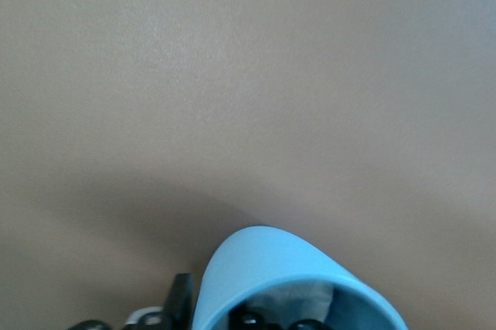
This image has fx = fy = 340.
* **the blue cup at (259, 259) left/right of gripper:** Right.
